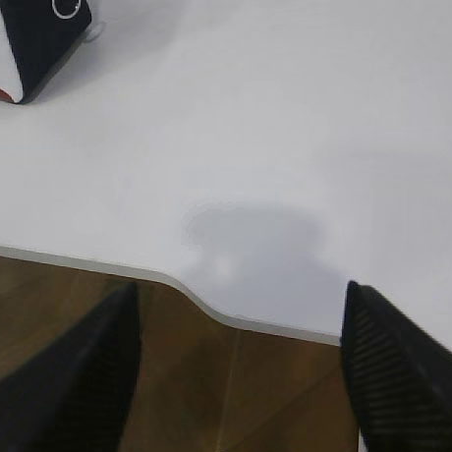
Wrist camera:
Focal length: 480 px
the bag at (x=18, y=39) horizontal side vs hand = left
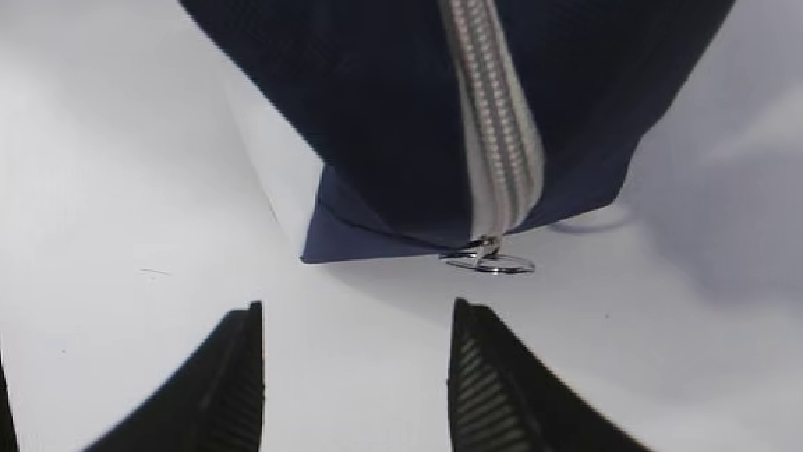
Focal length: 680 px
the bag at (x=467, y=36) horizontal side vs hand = right
